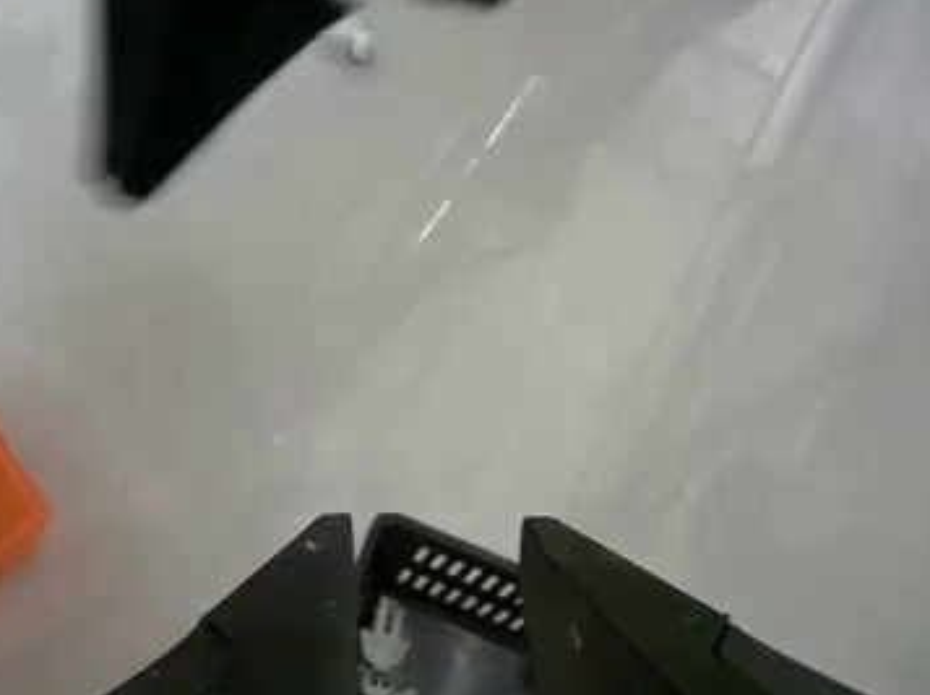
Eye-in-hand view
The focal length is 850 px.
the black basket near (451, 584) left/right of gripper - Right
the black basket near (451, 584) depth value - 32.0 cm
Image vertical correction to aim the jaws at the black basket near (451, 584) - Down
